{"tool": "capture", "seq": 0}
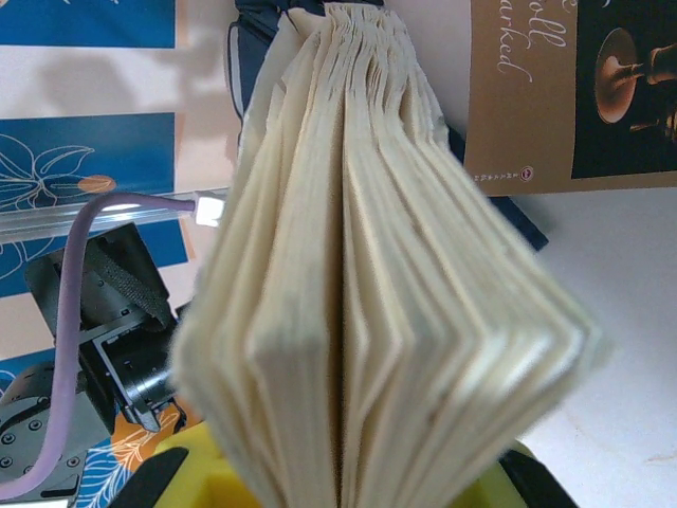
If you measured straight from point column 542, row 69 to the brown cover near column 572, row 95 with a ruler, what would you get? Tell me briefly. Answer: roughly 2.2 cm
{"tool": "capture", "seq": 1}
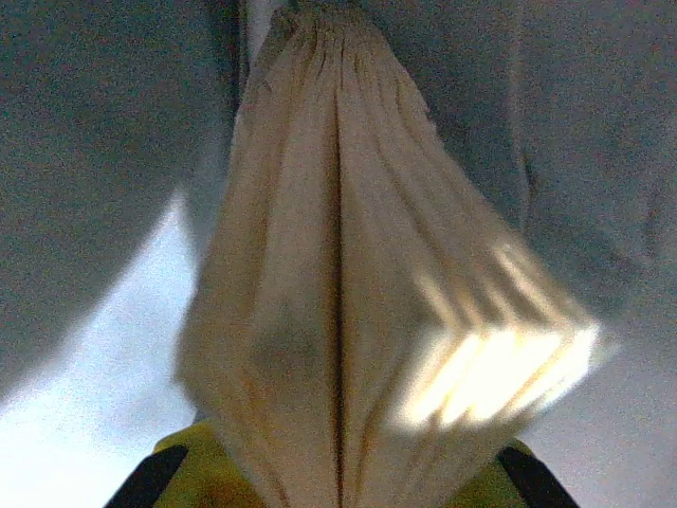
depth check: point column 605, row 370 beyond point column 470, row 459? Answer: yep
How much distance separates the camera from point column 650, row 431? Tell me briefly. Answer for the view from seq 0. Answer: It's 20.7 cm away.
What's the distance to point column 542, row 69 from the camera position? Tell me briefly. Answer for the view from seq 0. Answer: Somewhere near 20.4 cm.
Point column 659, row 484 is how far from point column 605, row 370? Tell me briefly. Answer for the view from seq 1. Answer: Roughly 3.7 cm in a straight line.
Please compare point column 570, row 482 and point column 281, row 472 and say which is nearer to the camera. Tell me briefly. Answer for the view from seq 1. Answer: It looks like point column 281, row 472 is nearer.
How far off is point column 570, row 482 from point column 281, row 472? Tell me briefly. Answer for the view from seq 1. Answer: Roughly 14.8 cm.
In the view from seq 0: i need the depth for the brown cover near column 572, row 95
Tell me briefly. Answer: 19.2 cm, roughly.
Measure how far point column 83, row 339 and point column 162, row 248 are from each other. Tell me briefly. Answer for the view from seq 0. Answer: Approximately 61.1 cm.
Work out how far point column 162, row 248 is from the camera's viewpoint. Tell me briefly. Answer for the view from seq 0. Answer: 83.2 cm from the camera.
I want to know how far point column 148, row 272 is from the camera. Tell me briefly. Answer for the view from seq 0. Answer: Close to 26.9 cm.
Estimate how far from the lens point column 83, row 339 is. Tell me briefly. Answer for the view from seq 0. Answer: Roughly 25.6 cm.
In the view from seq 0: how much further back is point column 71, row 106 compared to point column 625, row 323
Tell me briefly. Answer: 34.6 cm behind.
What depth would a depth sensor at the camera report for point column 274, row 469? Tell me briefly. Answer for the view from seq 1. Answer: Roughly 5.9 cm from the viewpoint.
